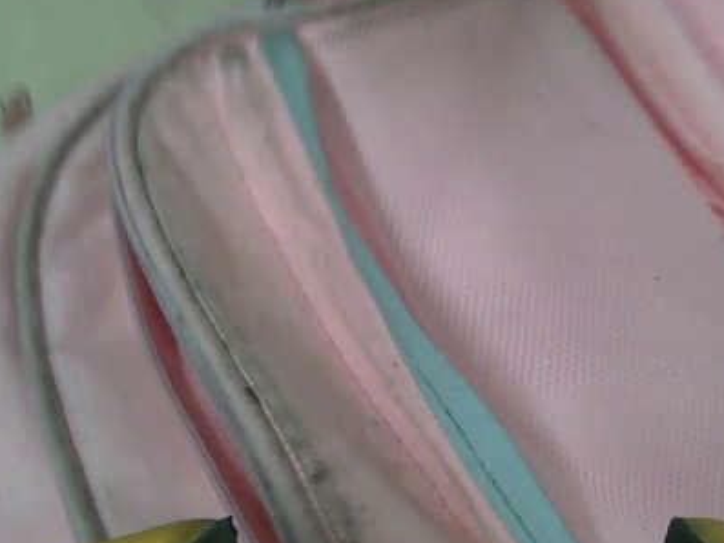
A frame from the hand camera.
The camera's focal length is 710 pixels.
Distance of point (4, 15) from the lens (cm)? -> 31.0 cm, roughly.
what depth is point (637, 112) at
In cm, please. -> Close to 21.3 cm.
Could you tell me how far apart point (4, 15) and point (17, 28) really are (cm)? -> It comes to 0.8 cm.
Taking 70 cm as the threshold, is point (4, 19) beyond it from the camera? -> no
